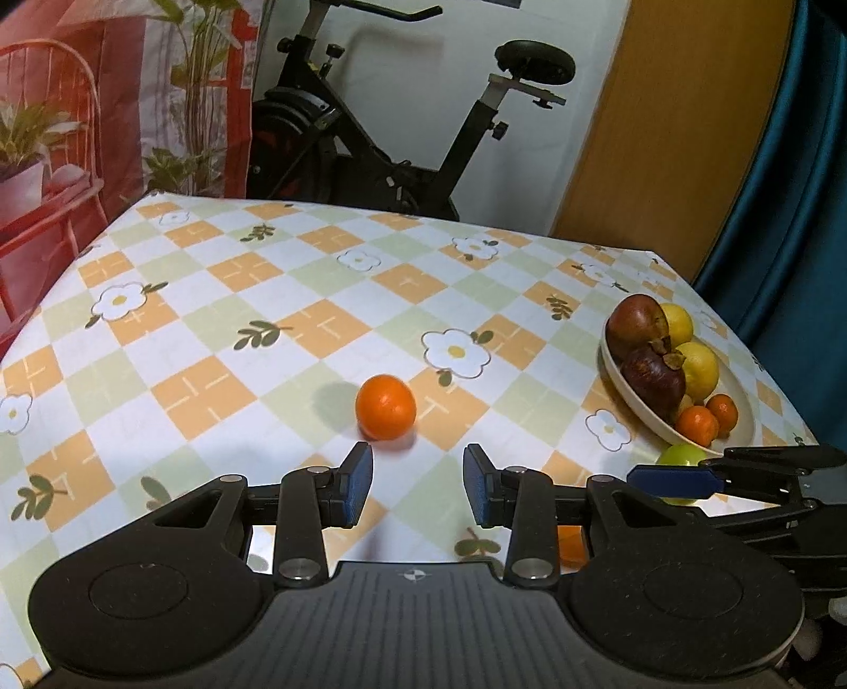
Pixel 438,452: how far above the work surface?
It's 0.0 cm up.
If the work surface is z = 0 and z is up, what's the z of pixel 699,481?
Its height is 6.9 cm.
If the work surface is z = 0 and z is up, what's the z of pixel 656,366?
It's 5.3 cm up.
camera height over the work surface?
It's 19.9 cm up.
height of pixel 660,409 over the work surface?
It's 2.8 cm up.
